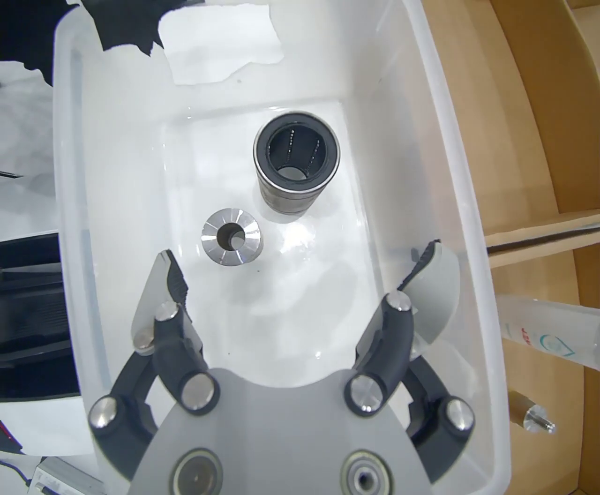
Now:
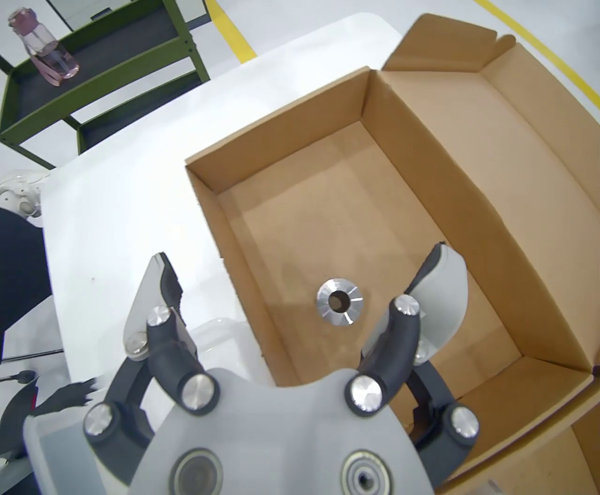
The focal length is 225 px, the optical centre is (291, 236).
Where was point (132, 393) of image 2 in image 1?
on the gripper
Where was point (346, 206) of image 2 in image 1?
[455, 32]
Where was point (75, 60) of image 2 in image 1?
out of view
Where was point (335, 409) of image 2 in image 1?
on the gripper
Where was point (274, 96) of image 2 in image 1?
out of view
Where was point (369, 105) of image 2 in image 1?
out of view
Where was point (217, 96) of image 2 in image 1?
out of view
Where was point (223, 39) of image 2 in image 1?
out of view
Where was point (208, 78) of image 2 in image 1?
out of view
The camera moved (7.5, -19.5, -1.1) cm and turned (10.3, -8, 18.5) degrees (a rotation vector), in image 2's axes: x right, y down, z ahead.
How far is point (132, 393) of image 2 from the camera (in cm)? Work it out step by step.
In image 1: it moves with the camera, so can't triangulate
Depth ≈ 7.2 cm
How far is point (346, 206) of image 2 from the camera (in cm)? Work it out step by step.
In image 1: (455, 32)
Lens distortion: too large to triangulate
Depth ≈ 24.8 cm
